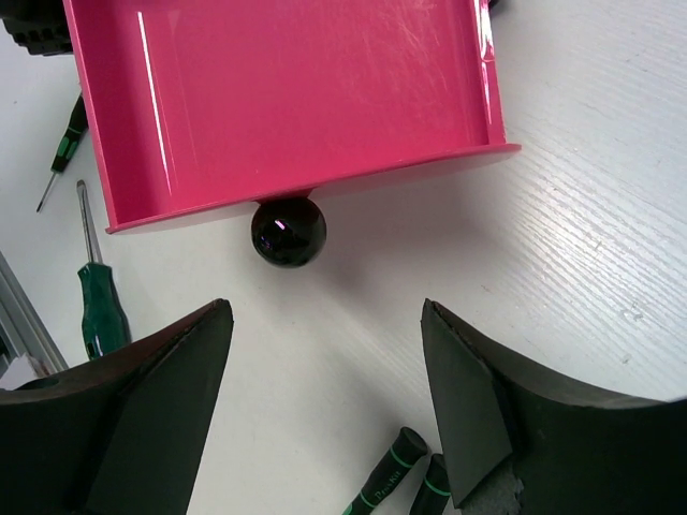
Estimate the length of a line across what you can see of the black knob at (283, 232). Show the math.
True span ≈ 2.9 cm
Endpoints: (251, 232), (325, 232)
Apparent span = 325 - 251 = 74 px
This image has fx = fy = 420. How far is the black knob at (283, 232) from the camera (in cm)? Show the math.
Depth = focal length × true span / apparent span = 420 × 2.9 / 74 = 16.5 cm
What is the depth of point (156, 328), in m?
0.351
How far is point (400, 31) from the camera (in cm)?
16.2
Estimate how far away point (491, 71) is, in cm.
13.4
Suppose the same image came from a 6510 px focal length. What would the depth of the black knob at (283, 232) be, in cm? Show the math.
Depth = focal length × true span / apparent span = 6510 × 2.9 / 74 = 255.1 cm
